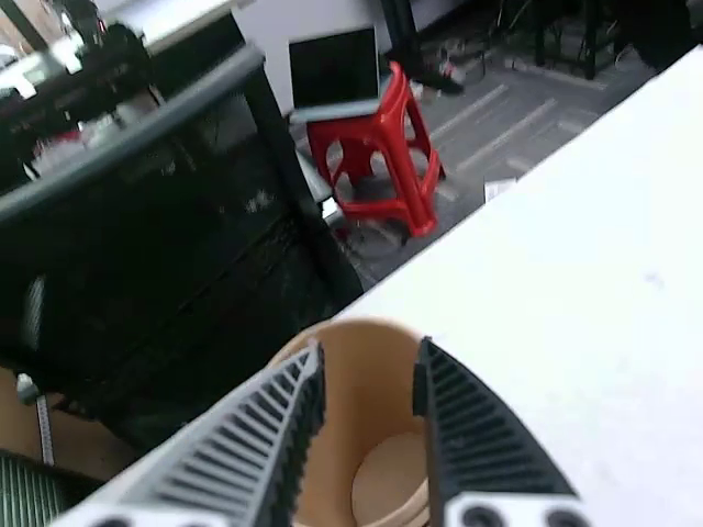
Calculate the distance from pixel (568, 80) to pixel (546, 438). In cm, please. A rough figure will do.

181cm

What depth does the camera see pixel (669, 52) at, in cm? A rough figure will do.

130cm

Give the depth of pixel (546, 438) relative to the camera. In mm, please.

324mm

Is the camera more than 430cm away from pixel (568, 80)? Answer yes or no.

no

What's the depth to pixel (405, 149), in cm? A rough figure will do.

139cm

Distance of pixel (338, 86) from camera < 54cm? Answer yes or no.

no

